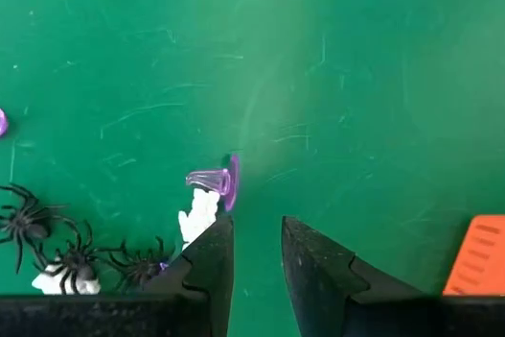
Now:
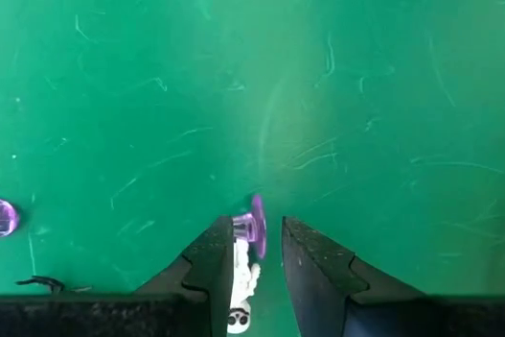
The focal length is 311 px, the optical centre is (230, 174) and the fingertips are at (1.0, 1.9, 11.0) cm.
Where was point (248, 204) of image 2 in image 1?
[225, 162]
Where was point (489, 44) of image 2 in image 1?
[449, 75]
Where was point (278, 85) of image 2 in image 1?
[273, 64]
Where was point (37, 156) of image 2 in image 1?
[38, 72]
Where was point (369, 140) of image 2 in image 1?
[339, 131]
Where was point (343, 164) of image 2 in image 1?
[313, 146]
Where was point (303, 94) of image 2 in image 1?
[293, 78]
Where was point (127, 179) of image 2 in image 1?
[120, 114]
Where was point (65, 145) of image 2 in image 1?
[67, 68]
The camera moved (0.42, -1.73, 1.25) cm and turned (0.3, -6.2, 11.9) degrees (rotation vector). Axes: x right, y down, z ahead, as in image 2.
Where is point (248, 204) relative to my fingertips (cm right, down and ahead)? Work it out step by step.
Match in image 1: (225, 162)
Lens distortion: small
Without the rotation = (225, 162) rotated by (-0.3, 6.2, -11.9) degrees = (256, 161)
Disparity in y = 161 - 204 = -43 px
Pixels from centre = 161 - 174 = -13 px
Depth = (focal length × move down - pixels from centre × move ahead) / disparity = (311 × (-1.73) - (-13) × 1.25) / (-43) = (-538.03 - (-16.25)) / (-43) = -521.78 / (-43) = 12.1 cm
Right of the camera = (x - centre x) × depth / focal length = (248 - 230) × 12.1 / 311 = 0.7 cm
Down from the camera = (y - centre y) × depth / focal length = (204 - 174) × 12.1 / 311 = 1.2 cm
From the fingertips = (right, down, depth) - fingertips = (0.7, 1.2, 12.1) - (1.0, 1.9, 11.0) = (-0.3, -0.7, 1.1) cm
Between the fingers? maybe
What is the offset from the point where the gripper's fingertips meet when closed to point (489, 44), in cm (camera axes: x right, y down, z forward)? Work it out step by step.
Match in image 1: (449, 75)
Lens distortion: small
Without the rotation = (449, 75) rotated by (-0.3, 6.2, -11.9) degrees = (475, 18)
Disparity in y = 18 - 44 = -26 px
Pixels from centre = 18 - 174 = -156 px
Depth = (focal length × move down - pixels from centre × move ahead) / disparity = (311 × (-1.73) - (-156) × 1.25) / (-26) = (-538.03 - (-195)) / (-26) = -343.03 / (-26) = 13.2 cm
Right of the camera = (x - centre x) × depth / focal length = (489 - 230) × 13.2 / 311 = 11.0 cm
Down from the camera = (y - centre y) × depth / focal length = (44 - 174) × 13.2 / 311 = -5.5 cm
From the fingertips = (right, down, depth) - fingertips = (11.0, -5.5, 13.2) - (1.0, 1.9, 11.0) = (10.0, -7.4, 2.2) cm
Between the fingers? no
